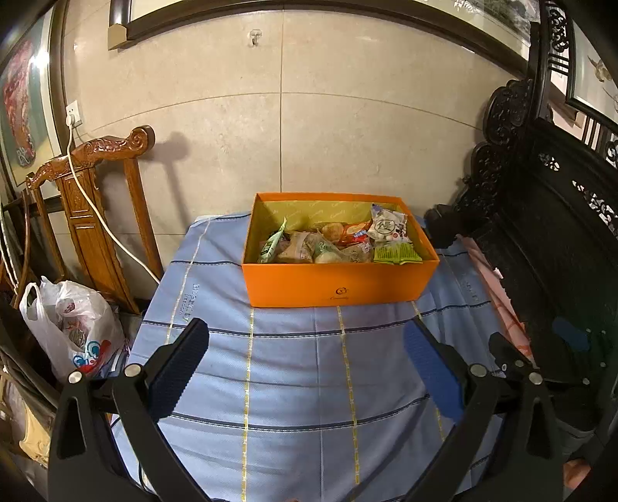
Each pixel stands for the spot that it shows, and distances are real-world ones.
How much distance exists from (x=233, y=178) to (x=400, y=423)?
63.2cm

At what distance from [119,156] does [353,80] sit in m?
0.522

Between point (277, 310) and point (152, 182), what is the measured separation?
0.517 m

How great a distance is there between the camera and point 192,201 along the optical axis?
2.007 feet

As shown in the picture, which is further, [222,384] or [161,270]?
[161,270]

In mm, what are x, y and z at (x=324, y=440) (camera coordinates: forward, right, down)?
(268, 27, 266)

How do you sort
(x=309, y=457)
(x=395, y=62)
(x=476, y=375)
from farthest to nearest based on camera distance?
(x=395, y=62) → (x=309, y=457) → (x=476, y=375)

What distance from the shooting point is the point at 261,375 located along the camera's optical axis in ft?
1.120

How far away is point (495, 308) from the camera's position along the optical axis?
1.406 feet

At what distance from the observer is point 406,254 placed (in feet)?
1.223

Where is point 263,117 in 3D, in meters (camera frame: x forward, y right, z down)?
(0.461, -0.093, -0.305)

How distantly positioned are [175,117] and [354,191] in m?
0.491

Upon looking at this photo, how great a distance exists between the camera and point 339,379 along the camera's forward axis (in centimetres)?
34.1

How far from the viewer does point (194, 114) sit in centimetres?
44.1

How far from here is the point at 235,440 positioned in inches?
10.21

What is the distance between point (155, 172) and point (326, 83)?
0.498 metres

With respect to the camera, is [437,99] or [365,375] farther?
[437,99]

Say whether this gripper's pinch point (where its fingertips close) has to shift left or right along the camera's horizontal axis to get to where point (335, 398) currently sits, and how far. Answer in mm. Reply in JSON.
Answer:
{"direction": "right", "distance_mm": 46}

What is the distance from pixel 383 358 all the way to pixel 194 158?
24.11 inches

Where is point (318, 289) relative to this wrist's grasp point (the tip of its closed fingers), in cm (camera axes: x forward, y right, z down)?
(27.0, 2.2, 2.3)

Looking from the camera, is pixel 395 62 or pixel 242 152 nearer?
pixel 395 62

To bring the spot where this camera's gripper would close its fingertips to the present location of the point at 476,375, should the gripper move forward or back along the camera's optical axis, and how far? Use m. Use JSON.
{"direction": "back", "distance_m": 0.075}

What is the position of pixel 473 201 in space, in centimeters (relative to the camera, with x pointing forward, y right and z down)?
(48.6, 42.6, -13.8)

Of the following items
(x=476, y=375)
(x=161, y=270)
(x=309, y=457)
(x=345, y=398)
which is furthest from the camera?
(x=161, y=270)

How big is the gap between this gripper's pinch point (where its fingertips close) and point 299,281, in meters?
0.253

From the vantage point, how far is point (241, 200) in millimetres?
614

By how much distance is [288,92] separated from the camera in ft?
1.384
